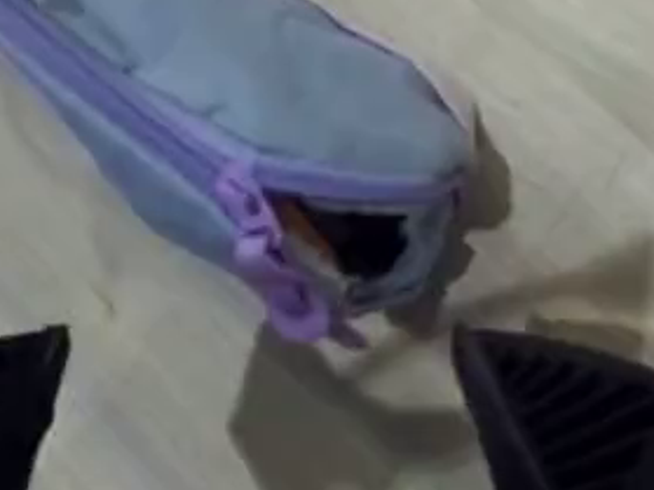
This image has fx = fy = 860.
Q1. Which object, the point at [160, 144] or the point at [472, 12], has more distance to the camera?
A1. point at [472, 12]

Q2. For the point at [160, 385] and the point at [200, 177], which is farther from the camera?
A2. point at [160, 385]

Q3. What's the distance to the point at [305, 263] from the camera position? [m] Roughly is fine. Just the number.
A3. 0.22

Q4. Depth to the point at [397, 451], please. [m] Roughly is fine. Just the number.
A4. 0.29

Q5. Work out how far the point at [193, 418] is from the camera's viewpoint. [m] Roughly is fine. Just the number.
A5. 0.31

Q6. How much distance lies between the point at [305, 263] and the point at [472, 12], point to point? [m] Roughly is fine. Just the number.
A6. 0.11

